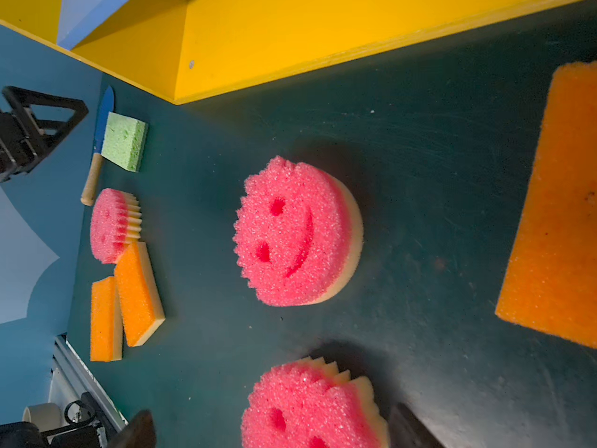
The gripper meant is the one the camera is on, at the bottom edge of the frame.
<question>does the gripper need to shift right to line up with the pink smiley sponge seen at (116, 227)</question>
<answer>No</answer>
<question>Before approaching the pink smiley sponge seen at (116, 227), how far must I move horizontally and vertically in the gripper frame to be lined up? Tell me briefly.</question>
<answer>Move 8.1 inches to the left and 3.8 inches down.</answer>
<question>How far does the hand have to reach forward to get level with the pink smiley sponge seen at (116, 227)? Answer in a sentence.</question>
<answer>To be level with the pink smiley sponge seen at (116, 227), the gripper must still advance 13.7 inches.</answer>
